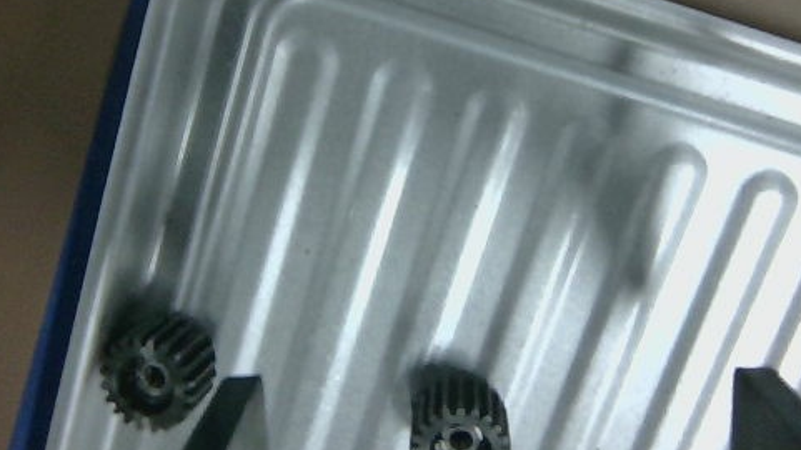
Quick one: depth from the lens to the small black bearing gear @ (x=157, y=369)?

About 16.2 cm.

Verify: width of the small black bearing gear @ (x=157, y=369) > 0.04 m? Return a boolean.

False

